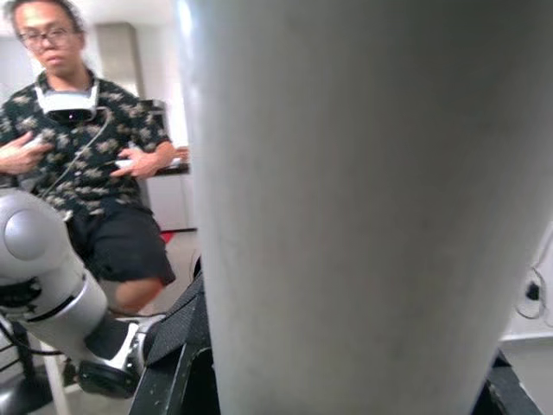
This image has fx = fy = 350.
Along the optical axis, what's the offset from the spot at pixel x=228, y=341 to the spot at pixel x=100, y=359?
=> 26 centimetres
in the picture how much farther away the spot at pixel x=66, y=153 is than the spot at pixel x=328, y=210
=> 108 centimetres
From where this photo was taken, how far away is the spot at pixel x=187, y=119?
=> 5 centimetres
